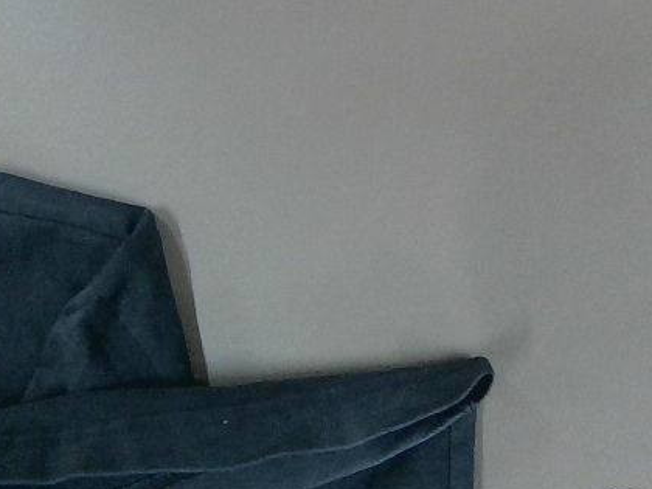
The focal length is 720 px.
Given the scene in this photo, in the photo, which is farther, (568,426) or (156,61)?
(156,61)

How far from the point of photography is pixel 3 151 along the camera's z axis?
32.0cm

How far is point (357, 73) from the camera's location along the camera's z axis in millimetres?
297

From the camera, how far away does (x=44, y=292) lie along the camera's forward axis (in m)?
0.318

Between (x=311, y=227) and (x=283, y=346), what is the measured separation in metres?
0.049

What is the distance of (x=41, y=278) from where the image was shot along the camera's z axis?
32.0cm

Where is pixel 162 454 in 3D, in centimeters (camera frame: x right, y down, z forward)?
(-6.3, 8.1, 27.9)

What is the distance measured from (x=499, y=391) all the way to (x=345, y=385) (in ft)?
0.196

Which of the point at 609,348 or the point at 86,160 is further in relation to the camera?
the point at 86,160

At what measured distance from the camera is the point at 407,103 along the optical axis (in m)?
0.292

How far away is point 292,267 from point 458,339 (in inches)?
2.80

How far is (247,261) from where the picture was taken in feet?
0.957

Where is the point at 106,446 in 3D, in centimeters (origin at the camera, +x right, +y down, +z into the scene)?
(-8.6, 7.9, 28.2)

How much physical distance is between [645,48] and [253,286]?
0.181 meters

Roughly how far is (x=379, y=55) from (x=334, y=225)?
0.243 ft

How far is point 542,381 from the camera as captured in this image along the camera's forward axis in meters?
0.267

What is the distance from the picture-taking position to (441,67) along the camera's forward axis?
0.292 meters

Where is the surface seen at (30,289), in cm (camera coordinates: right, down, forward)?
(-13.1, 2.0, 31.9)

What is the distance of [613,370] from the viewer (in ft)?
0.866

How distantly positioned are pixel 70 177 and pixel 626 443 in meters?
0.248

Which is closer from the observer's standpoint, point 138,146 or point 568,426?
point 568,426
